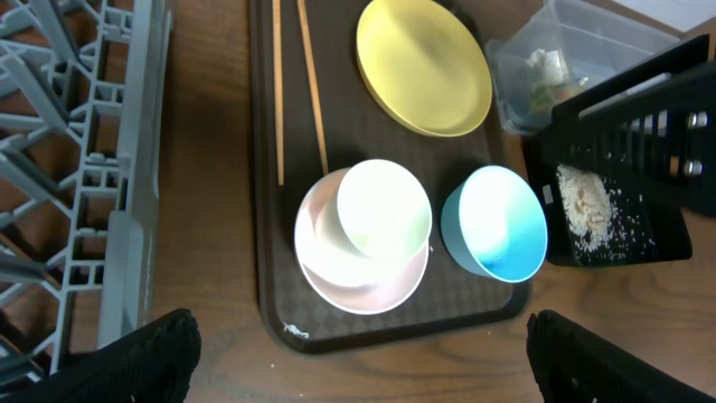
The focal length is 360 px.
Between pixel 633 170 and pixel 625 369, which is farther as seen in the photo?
pixel 633 170

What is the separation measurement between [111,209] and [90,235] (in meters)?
0.024

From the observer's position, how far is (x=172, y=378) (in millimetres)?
88

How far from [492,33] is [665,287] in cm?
46.5

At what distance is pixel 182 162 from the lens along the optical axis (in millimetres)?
295

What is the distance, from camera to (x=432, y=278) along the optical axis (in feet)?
1.215

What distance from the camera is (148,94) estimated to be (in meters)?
0.217

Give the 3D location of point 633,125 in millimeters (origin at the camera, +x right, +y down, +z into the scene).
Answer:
(130, -37, 172)

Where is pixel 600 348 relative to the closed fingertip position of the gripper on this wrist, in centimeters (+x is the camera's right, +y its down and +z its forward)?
(4.7, -0.5, -2.6)

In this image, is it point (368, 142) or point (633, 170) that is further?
point (368, 142)

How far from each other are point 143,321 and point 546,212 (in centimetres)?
43.4

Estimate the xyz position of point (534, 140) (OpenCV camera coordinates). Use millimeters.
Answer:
(226, -81, 472)

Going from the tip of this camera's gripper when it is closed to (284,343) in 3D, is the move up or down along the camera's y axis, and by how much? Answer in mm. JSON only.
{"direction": "down", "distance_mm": 79}

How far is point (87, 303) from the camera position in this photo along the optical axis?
23.9 cm

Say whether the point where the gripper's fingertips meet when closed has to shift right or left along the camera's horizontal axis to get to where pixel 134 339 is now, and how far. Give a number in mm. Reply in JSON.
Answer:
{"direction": "left", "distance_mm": 47}

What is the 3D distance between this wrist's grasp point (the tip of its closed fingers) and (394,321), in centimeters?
25.9

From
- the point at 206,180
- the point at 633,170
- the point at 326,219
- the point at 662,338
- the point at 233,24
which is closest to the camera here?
the point at 633,170

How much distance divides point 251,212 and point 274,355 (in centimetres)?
11.8

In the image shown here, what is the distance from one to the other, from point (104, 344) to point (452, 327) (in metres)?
0.296

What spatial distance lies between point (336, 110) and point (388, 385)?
0.266 m

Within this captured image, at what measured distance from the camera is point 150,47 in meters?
0.216

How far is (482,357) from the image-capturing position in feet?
1.234

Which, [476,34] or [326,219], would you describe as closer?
[326,219]

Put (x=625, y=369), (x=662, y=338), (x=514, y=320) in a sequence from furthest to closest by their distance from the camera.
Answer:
(x=662, y=338) → (x=514, y=320) → (x=625, y=369)

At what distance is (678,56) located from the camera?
19.0 centimetres

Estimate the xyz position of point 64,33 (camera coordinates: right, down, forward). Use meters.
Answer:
(-0.196, -0.112, 0.237)

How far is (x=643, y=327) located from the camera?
50.2 cm
